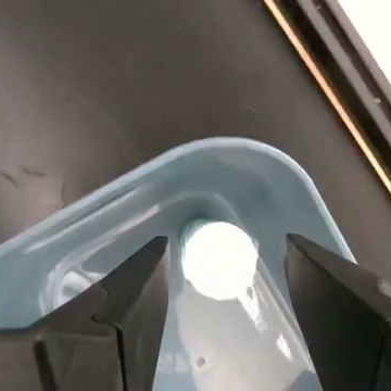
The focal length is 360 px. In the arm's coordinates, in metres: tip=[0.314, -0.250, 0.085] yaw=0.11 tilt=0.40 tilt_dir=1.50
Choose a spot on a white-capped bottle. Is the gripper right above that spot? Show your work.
White-capped bottle: pixel (217, 258)
Going straight down, the gripper lands at: (224, 246)
Error right in the picture ~ -0.002 m
Error up in the picture ~ -0.004 m
Picture right, in the arm's axes = (cos(yaw), sin(yaw)) = (cos(0.11), sin(0.11)) = (0.994, 0.110)
Picture up, in the arm's axes = (-sin(yaw), cos(yaw)) = (-0.110, 0.994)
Move = error right * picture right + error up * picture up = -0.002 * (0.994, 0.110) + (-0.004) * (-0.110, 0.994) = (-0.002, -0.004) m
Target = tip + move = (0.314, -0.250) + (-0.002, -0.004) = (0.312, -0.254) m
Length of the move = sqrt((-0.002)**2 + (-0.004)**2) = 0.004 m
Lined up (within 0.02 m)? 0.004 < 0.02, so yes
